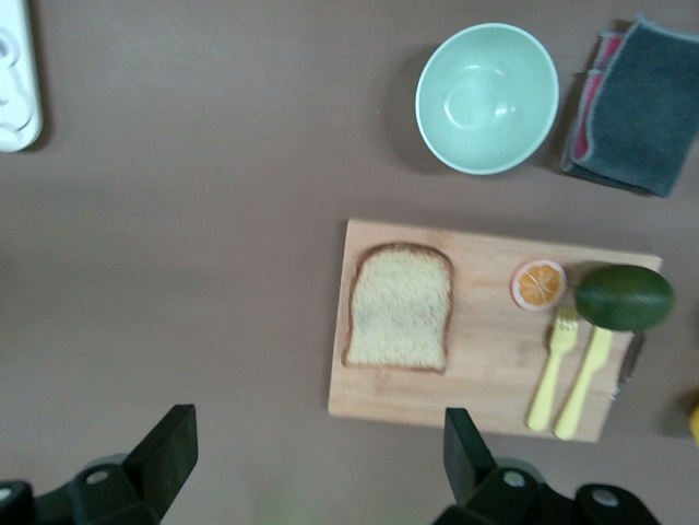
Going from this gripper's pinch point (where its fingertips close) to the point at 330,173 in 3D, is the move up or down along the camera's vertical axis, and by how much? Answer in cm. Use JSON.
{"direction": "up", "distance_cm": 15.2}

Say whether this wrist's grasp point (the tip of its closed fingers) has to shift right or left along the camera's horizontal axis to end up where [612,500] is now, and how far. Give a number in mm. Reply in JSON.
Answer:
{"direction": "right", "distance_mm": 69}

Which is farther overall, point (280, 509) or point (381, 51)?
point (280, 509)

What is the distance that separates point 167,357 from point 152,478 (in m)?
0.424

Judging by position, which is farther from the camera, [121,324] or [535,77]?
[121,324]

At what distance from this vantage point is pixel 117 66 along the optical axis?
16.03 inches

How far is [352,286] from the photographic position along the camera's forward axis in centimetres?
45.7

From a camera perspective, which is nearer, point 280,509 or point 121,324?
point 121,324

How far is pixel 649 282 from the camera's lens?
0.389 metres

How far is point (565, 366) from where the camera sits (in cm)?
47.6

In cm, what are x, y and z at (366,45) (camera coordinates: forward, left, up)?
(39.4, -1.3, 20.5)

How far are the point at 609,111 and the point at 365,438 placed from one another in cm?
44.5

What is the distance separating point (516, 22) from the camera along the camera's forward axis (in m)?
0.385

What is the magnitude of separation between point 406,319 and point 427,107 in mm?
218

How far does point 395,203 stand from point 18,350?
486mm

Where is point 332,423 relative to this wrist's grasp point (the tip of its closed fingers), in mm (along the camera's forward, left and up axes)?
(359, 14, -138)

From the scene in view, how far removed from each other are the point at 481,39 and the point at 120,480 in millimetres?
384

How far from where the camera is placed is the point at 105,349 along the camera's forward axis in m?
0.504

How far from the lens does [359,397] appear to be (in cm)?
50.1

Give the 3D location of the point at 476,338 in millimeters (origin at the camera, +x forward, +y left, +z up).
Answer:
(470, -139, -82)

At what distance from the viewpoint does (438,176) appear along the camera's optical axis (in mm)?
429

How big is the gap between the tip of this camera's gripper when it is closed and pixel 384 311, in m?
0.303

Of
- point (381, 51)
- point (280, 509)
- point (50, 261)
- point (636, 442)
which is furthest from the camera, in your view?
point (280, 509)

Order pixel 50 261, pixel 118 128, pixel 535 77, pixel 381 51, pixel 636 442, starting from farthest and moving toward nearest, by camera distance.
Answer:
1. pixel 636 442
2. pixel 50 261
3. pixel 118 128
4. pixel 381 51
5. pixel 535 77

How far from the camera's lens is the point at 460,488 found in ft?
0.414

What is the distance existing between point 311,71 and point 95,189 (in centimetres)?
26.0

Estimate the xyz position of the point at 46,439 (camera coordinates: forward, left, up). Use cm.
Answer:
(54.8, 40.0, -22.8)
